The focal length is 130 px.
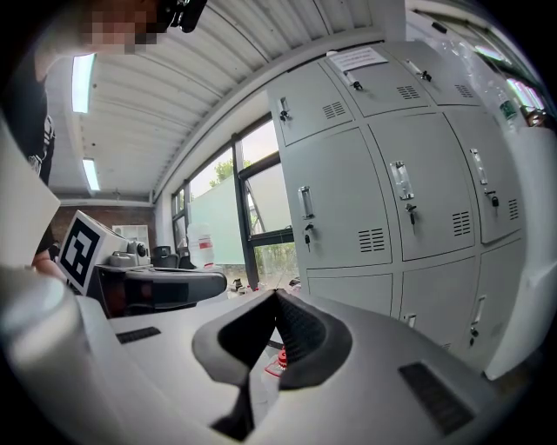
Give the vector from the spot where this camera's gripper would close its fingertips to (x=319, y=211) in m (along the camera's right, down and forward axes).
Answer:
(0.134, -0.091, 0.287)

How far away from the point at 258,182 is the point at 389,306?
1.542 m

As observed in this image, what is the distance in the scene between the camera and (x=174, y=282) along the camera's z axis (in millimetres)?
96

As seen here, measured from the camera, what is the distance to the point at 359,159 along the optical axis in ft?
1.070

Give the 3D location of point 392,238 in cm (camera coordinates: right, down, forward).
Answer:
(30.8, 4.0, 28.8)

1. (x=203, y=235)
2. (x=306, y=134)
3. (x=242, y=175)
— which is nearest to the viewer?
(x=306, y=134)

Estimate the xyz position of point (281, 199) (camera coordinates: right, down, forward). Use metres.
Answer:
(0.030, -0.255, 1.359)

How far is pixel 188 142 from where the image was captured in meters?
1.638

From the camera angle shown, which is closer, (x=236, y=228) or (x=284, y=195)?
(x=284, y=195)

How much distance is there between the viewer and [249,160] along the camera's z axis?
1.570 m

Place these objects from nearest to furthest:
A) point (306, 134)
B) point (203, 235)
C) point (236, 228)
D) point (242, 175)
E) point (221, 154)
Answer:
point (306, 134), point (203, 235), point (242, 175), point (236, 228), point (221, 154)

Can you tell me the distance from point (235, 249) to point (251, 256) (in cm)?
34.8

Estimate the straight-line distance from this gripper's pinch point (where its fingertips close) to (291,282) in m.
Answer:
1.099

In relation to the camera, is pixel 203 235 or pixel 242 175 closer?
pixel 203 235

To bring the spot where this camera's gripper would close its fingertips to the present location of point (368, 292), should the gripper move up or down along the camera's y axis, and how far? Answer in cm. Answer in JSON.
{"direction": "down", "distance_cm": 15.0}

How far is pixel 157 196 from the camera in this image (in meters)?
2.836

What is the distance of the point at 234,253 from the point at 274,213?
2.699 ft

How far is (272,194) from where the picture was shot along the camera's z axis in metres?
1.417

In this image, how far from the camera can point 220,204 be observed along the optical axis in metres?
1.853

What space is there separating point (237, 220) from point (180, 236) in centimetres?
206.7

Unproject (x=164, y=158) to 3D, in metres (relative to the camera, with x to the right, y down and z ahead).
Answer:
(-2.254, -1.295, 1.961)

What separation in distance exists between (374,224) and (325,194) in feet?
0.544

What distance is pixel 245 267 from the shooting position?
1500 millimetres

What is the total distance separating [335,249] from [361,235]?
8.4 centimetres

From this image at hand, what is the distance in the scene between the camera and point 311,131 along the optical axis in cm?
39.8

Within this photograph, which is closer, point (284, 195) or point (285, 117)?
point (285, 117)

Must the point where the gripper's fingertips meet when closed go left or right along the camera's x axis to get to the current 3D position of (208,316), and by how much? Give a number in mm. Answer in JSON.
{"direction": "left", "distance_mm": 31}
